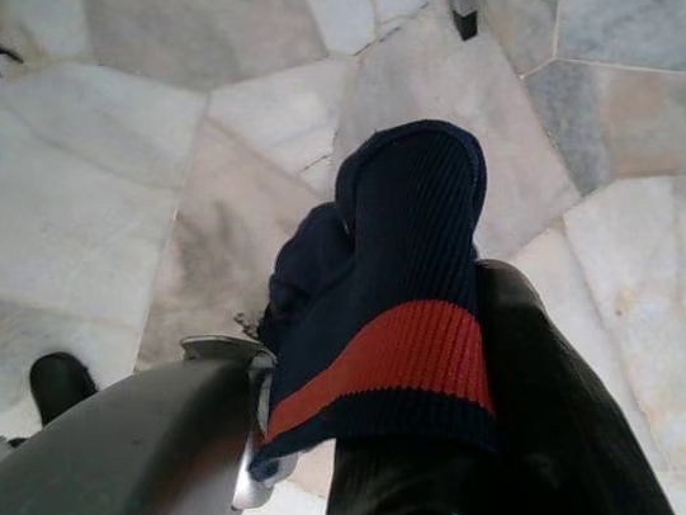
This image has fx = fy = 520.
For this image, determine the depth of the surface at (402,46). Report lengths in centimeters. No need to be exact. I'd estimate 66 cm.
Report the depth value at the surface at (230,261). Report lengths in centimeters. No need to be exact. It's 66 cm away.
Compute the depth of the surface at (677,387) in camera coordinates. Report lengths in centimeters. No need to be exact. It's about 66 cm away.
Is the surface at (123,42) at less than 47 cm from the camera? no
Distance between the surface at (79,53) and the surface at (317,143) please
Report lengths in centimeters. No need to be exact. Approximately 32 cm.
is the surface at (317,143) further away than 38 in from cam no
